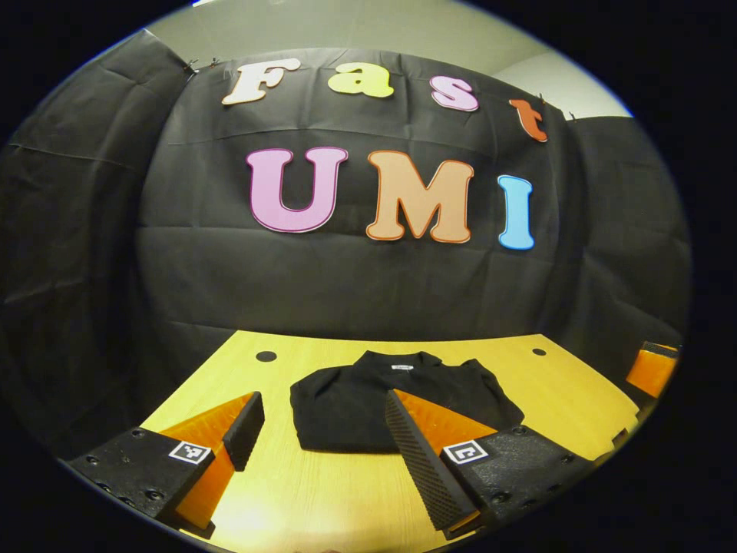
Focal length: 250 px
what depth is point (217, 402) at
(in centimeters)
Maybe 30.1 centimeters.
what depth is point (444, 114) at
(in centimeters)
Maybe 63.6 centimeters.
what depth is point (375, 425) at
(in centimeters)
Maybe 30.0 centimeters.
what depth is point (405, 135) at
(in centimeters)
Maybe 63.4 centimeters.
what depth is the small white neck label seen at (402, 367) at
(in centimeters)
Maybe 52.4 centimeters.
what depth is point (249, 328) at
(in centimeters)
Maybe 66.2 centimeters.
